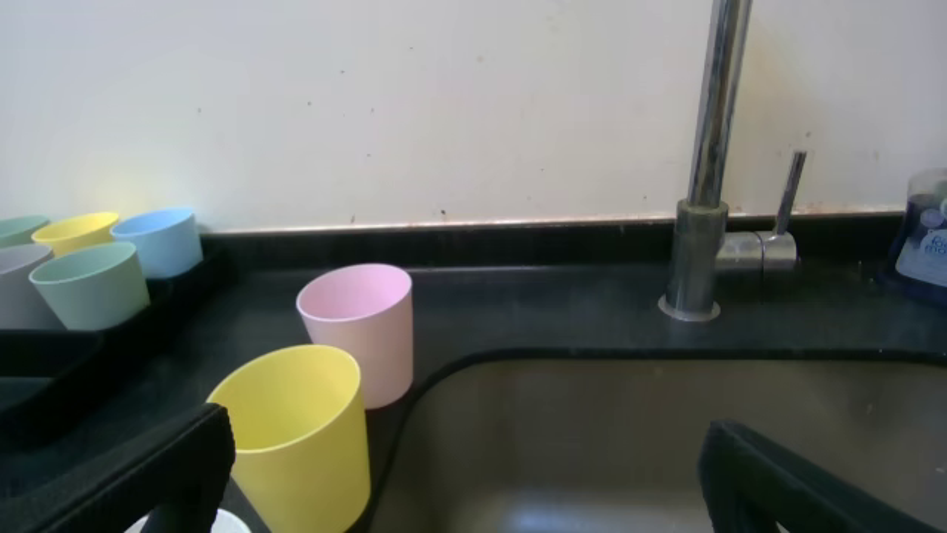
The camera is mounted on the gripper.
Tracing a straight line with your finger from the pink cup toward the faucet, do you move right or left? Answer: Right
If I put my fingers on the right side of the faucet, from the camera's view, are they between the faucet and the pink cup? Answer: No
